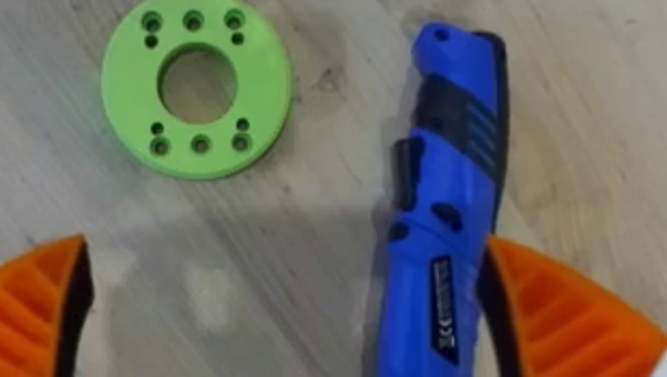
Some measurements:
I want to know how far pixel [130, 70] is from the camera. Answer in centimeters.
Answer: Its depth is about 34.7 centimeters.
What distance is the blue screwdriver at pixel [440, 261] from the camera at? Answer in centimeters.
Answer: Around 34.0 centimeters.
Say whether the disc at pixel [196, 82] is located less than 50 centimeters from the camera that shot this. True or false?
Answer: true
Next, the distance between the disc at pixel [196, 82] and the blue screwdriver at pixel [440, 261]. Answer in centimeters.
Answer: I'd say 14.0 centimeters.
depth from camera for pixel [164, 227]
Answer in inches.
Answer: Pixel [164, 227] sits about 14.5 inches away.
